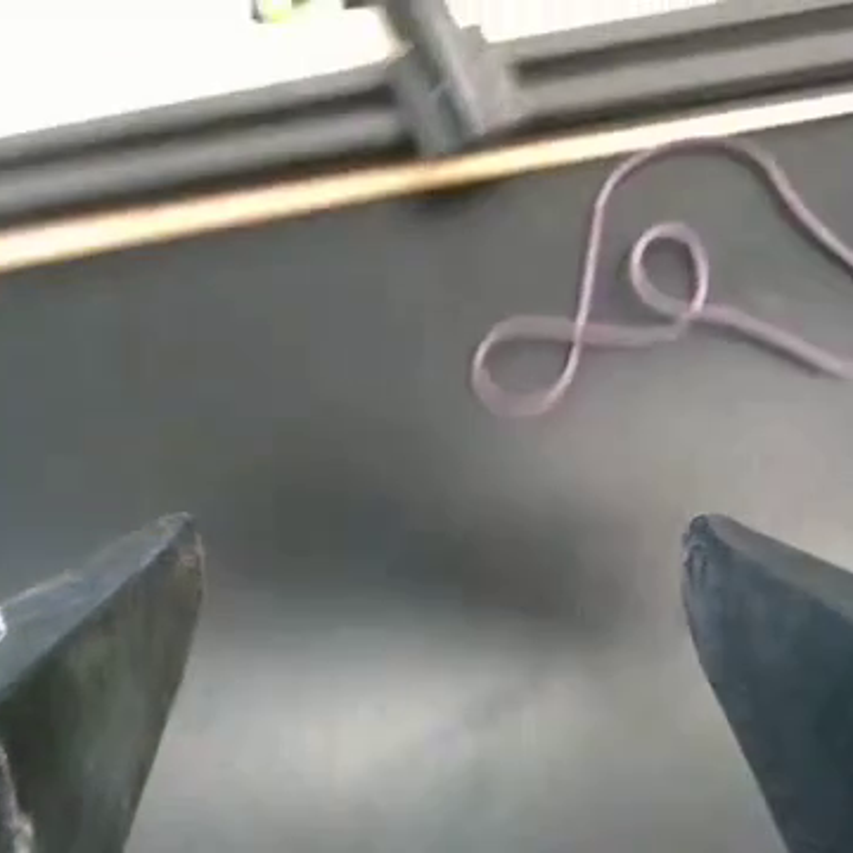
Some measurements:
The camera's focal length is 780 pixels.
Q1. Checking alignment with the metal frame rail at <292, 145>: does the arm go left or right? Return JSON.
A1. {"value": "left"}

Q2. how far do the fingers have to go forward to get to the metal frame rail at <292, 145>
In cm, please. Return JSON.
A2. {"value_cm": 10.5}

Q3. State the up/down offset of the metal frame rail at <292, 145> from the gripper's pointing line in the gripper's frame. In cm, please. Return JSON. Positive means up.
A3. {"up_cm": 5.3}

